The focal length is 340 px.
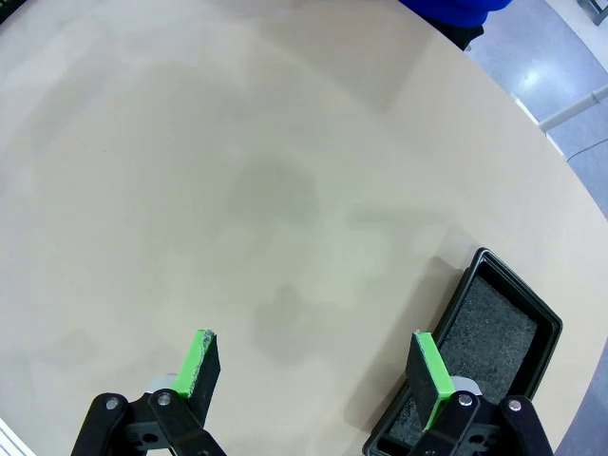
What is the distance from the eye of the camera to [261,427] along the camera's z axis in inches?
9.15

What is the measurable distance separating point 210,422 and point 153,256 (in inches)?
5.27

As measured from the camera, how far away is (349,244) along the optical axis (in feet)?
0.873

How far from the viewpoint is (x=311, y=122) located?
27.7cm

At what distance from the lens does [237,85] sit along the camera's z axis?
0.887 feet

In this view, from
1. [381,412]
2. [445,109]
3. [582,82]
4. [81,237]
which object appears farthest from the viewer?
[582,82]

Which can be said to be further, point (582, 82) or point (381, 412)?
point (582, 82)

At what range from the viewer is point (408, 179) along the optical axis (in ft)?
0.933

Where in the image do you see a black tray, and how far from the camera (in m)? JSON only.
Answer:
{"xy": [522, 288], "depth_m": 0.263}

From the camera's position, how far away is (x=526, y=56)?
57.07 inches

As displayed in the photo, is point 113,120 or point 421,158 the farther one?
point 421,158

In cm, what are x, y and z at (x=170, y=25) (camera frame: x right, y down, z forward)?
(-13.1, -20.3, 26.9)

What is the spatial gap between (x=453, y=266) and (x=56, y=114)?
38.3 cm

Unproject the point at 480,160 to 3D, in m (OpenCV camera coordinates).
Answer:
(0.173, -0.074, 0.303)

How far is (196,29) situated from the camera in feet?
0.895

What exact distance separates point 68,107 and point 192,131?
0.127 meters

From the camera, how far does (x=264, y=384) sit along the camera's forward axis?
0.239m

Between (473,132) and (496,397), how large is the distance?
0.259m
